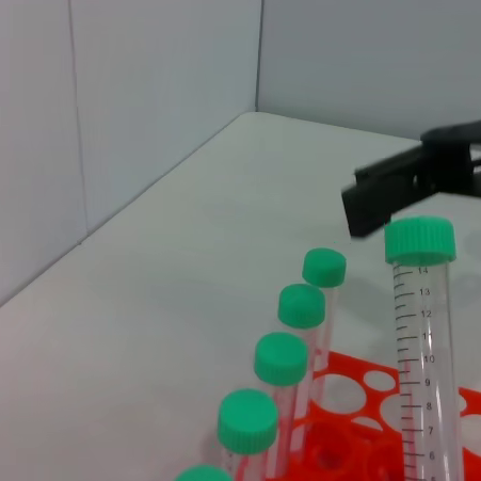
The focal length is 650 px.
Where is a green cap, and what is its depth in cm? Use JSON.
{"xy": [247, 413], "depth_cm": 22.4}
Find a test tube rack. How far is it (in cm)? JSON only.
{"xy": [345, 450], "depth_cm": 30.4}
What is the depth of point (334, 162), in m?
0.709
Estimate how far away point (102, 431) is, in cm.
35.7
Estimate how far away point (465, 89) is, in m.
0.751
